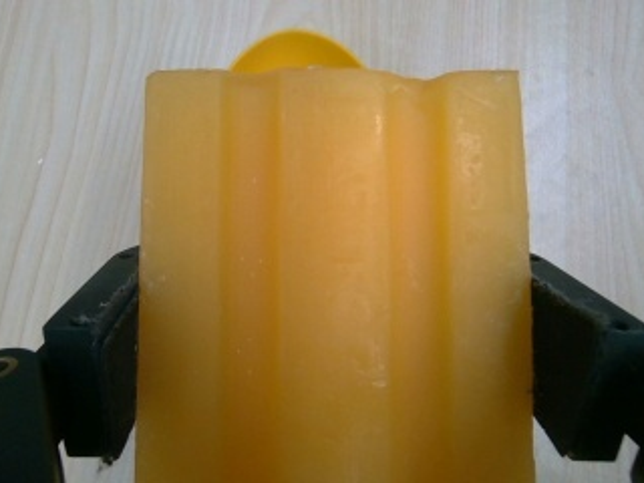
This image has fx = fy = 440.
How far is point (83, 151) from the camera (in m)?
0.232
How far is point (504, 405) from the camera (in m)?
0.073
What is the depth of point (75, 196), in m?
0.227
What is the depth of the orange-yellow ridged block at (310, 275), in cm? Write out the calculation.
True size ≈ 6.6 cm
Opposite edges: (141, 275), (528, 275)
Size in pixels = 528 − 141 = 387 px
Depth = focal length × true size / size in pixels = 440 × 6.6 / 387 = 7.5 cm
